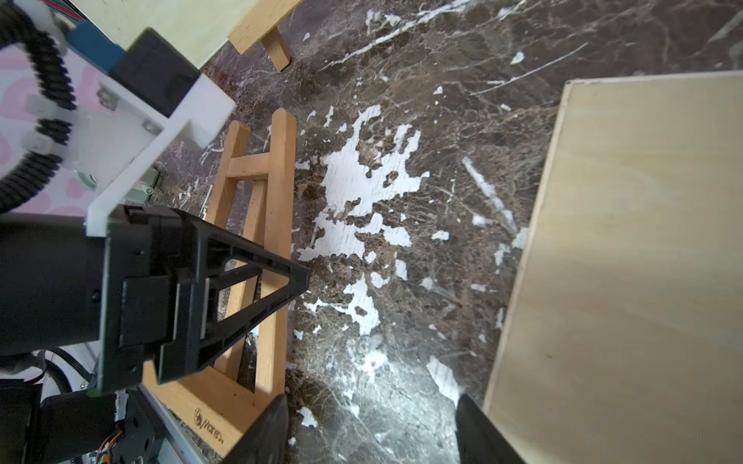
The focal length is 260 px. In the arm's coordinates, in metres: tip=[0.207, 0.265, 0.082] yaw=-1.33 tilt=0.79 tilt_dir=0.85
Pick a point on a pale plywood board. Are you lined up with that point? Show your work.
Pale plywood board: at (617, 376)
Where the gripper would land, going straight down: (433, 338)
Error right in the picture ≈ 0.085 m
Error up in the picture ≈ -0.005 m
Picture right, in the arm's axes = (cos(yaw), sin(yaw)) = (cos(-1.33), sin(-1.33)) = (0.238, -0.971)
Picture up, in the arm's axes = (-sin(yaw), cos(yaw)) = (0.971, 0.238)
Move = error right × picture right + error up × picture up = 0.085 × (0.238, -0.971) + (-0.005) × (0.971, 0.238) = (0.015, -0.084) m
Target = tip + move = (0.207, 0.265) + (0.015, -0.084) = (0.222, 0.181) m
Distance to move = √(0.015² + (-0.084)²) = 0.085 m
Lined up (within 0.02 m)? 0.085 ≥ 0.02, so no
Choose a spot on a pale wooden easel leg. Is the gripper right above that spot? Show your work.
Pale wooden easel leg: at (274, 44)
Where the gripper would land, going straight down: (433, 338)
Error right in the picture ≈ -0.162 m
Error up in the picture ≈ 0.266 m
Picture right, in the arm's axes = (cos(yaw), sin(yaw)) = (cos(-1.33), sin(-1.33)) = (0.238, -0.971)
Picture up, in the arm's axes = (-sin(yaw), cos(yaw)) = (0.971, 0.238)
Move = error right × picture right + error up × picture up = -0.162 × (0.238, -0.971) + 0.266 × (0.971, 0.238) = (0.220, 0.221) m
Target = tip + move = (0.207, 0.265) + (0.220, 0.221) = (0.427, 0.486) m
Distance to move = √(0.220² + 0.221²) = 0.312 m
Lined up (within 0.02 m)? 0.312 ≥ 0.02, so no
